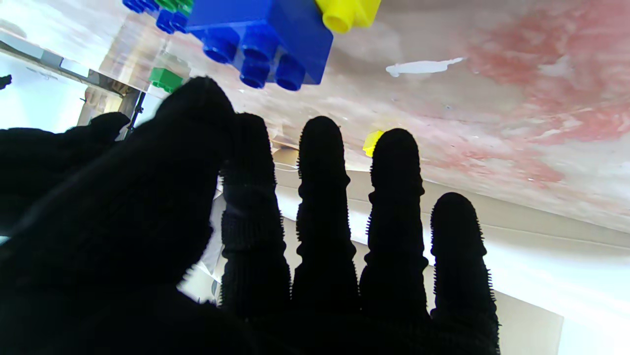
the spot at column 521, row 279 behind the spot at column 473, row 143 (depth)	134 millimetres
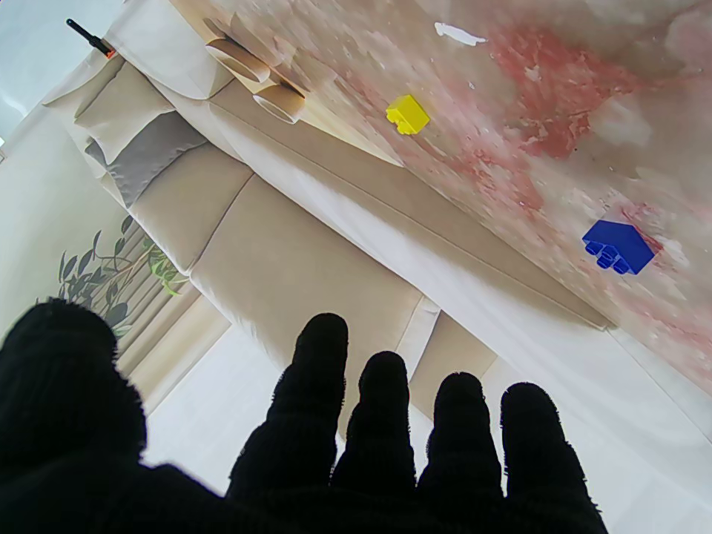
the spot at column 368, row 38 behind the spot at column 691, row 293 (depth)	50 millimetres
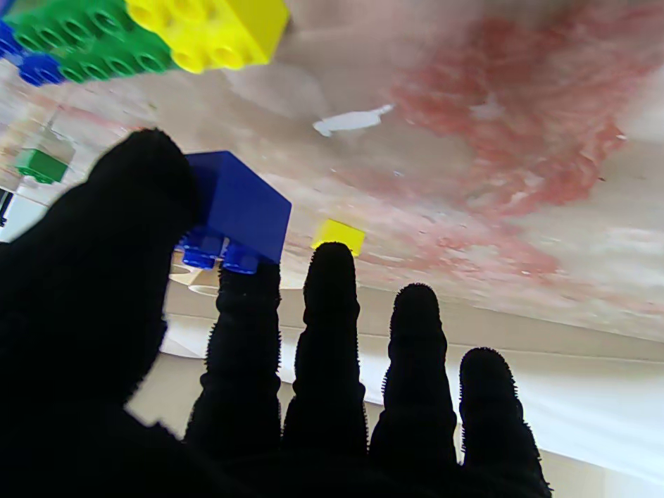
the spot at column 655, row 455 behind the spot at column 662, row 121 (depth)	206 millimetres
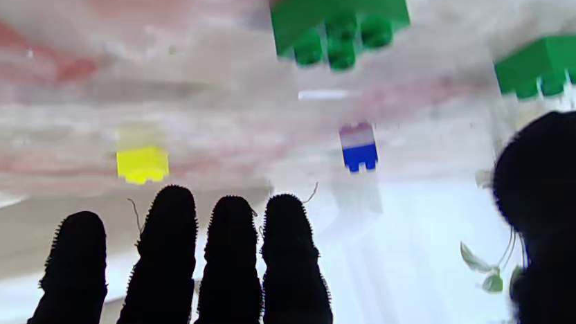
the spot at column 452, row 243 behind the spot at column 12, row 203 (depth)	412 millimetres
